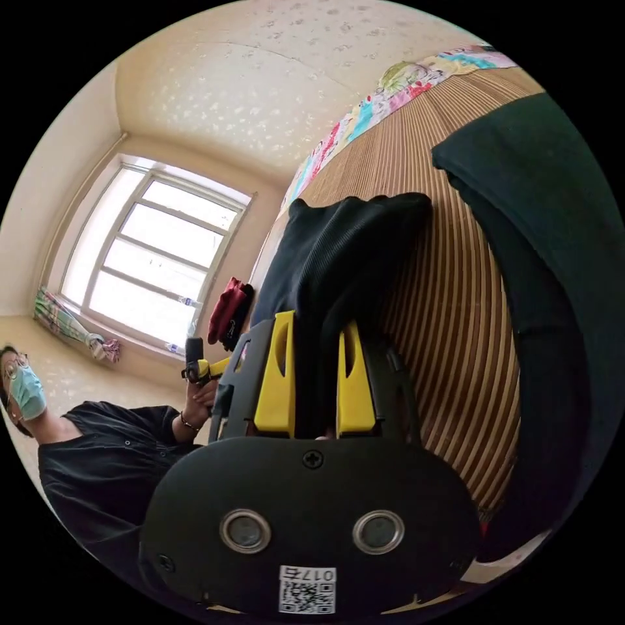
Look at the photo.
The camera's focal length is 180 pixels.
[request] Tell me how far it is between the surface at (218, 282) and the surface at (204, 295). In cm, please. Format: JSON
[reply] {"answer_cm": 20.7}
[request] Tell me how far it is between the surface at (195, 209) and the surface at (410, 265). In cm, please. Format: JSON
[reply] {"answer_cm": 237.7}
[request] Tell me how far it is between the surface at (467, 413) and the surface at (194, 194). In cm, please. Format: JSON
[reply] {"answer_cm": 259.6}
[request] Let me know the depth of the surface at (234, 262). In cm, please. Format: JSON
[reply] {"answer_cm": 167.3}
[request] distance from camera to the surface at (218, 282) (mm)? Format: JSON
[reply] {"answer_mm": 1646}
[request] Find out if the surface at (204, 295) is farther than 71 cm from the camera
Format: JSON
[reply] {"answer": true}
